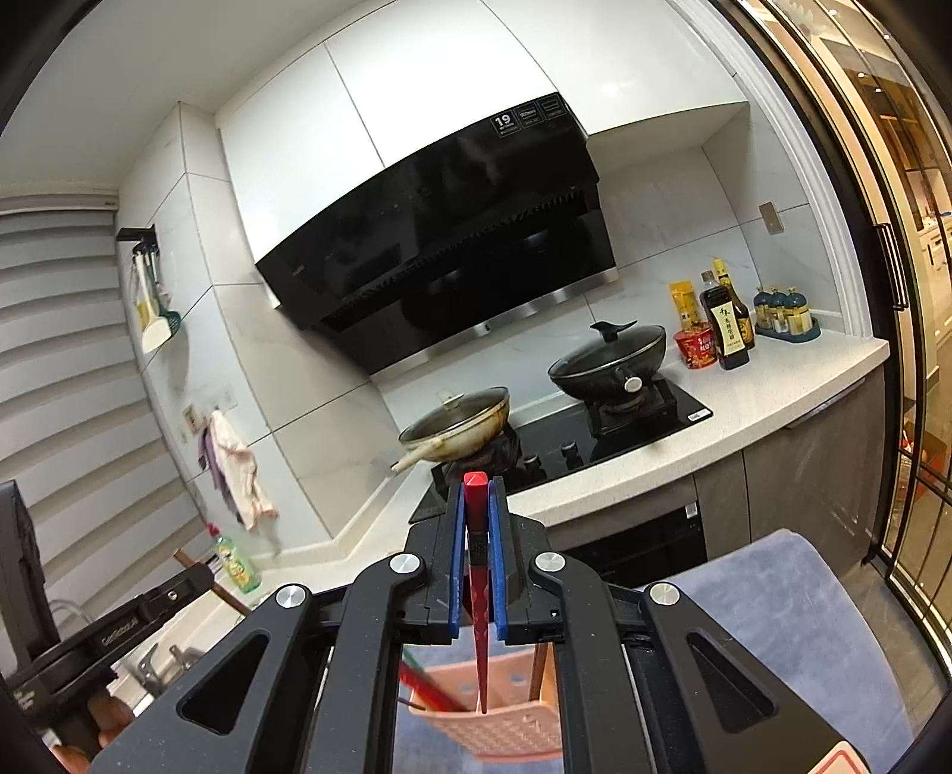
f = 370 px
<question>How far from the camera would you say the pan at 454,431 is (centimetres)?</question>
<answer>85.7 centimetres</answer>
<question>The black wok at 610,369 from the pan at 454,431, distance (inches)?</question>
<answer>15.0 inches</answer>
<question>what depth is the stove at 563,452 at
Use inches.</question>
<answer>31.7 inches</answer>
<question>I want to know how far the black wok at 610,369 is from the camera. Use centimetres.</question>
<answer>76.2 centimetres</answer>
